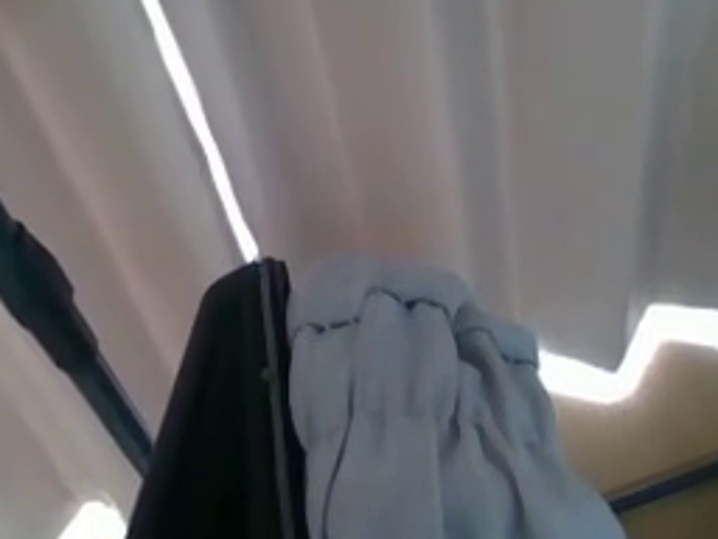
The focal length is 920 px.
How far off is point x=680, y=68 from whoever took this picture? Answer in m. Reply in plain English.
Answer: The distance between the lens and point x=680, y=68 is 0.893 m.
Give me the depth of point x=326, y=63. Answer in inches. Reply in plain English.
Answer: Along the camera's viewing axis, point x=326, y=63 is 30.7 in out.
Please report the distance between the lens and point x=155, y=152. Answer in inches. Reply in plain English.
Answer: From the lens, point x=155, y=152 is about 29.9 in away.
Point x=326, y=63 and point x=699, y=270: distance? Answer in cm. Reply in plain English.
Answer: Taking depth into account, point x=326, y=63 and point x=699, y=270 are 59.9 cm apart.
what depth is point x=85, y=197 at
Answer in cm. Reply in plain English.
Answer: Looking through the camera, point x=85, y=197 is about 80.1 cm away.
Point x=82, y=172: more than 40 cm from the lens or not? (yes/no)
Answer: Yes.
